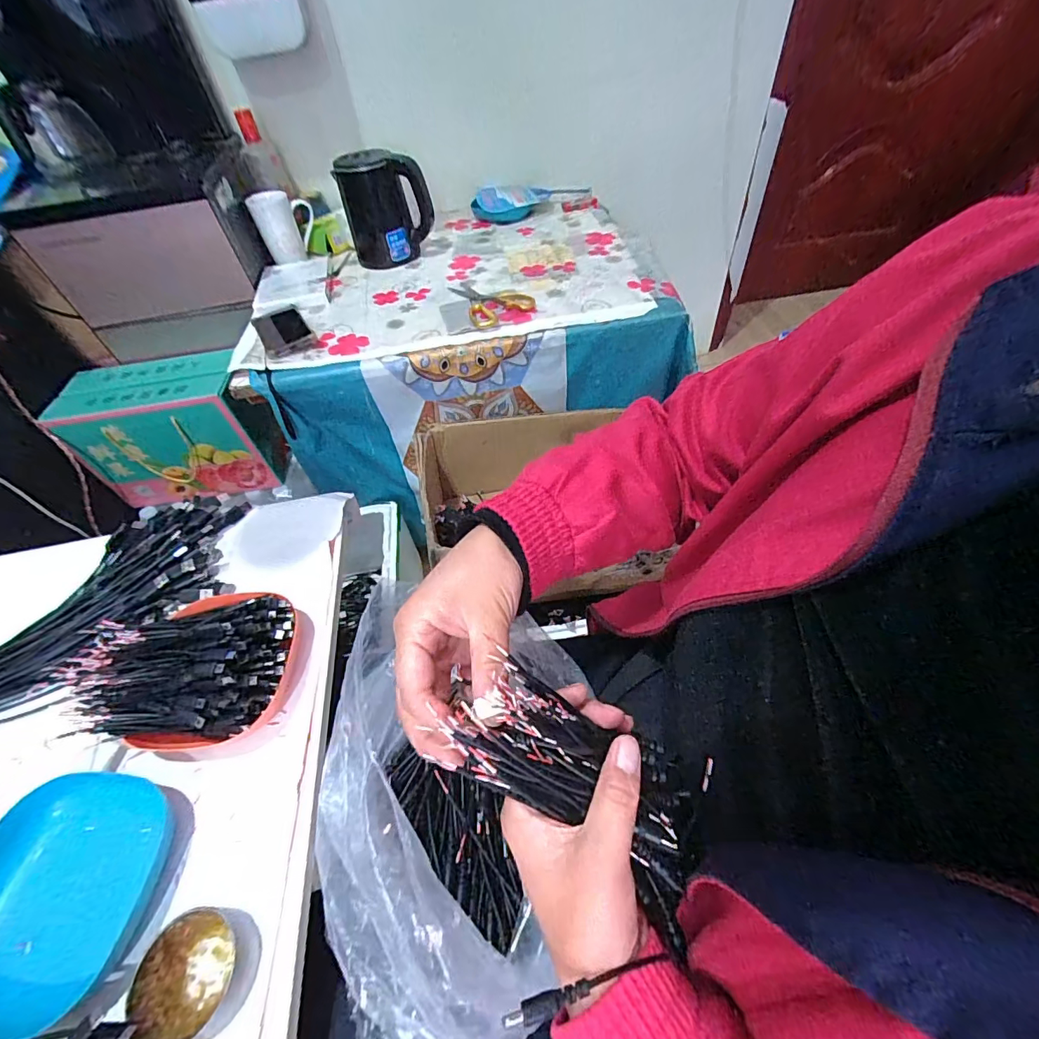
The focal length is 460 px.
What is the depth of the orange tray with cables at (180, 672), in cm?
39.7
